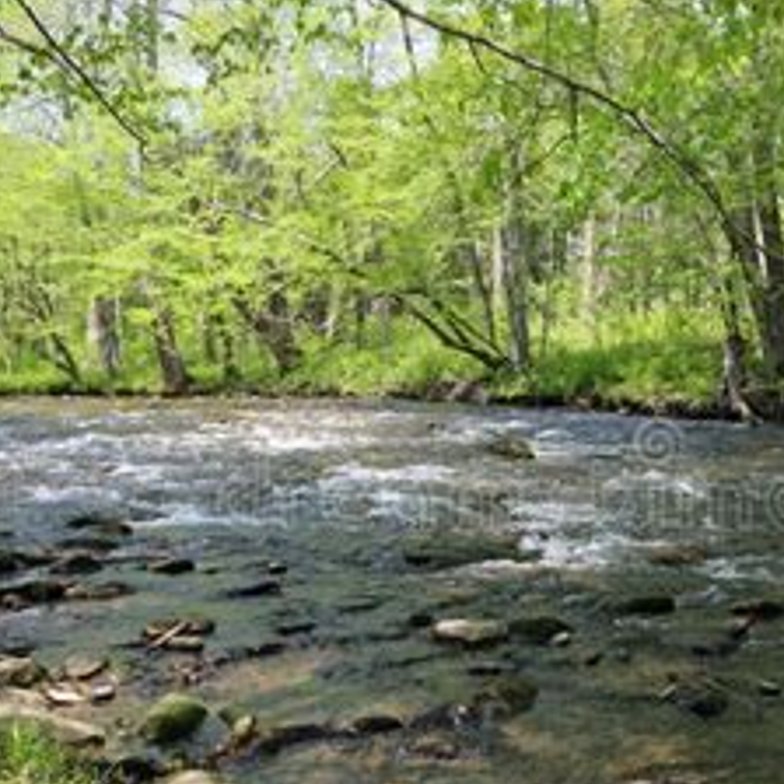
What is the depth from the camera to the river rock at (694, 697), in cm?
612.5
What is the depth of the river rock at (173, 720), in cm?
551.2
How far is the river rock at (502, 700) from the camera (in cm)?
607.8
